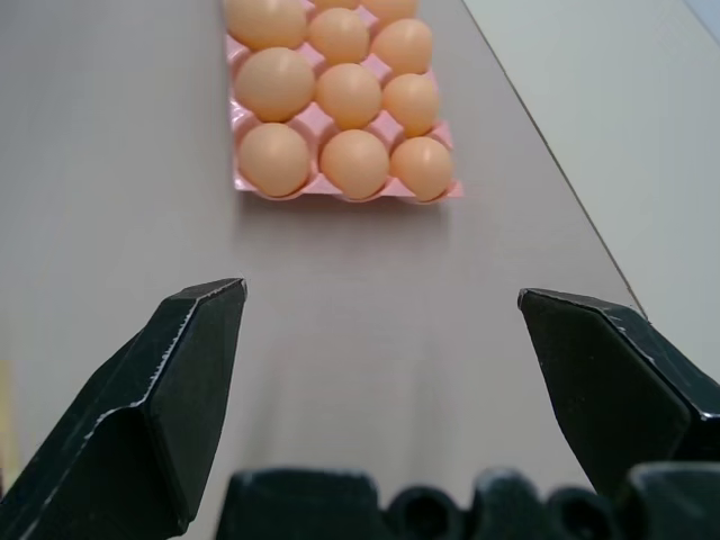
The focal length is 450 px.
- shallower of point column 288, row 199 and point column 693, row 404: Point column 693, row 404.
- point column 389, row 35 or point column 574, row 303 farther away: Point column 389, row 35.
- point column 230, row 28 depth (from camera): 267 mm.
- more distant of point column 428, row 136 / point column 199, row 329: Point column 428, row 136.
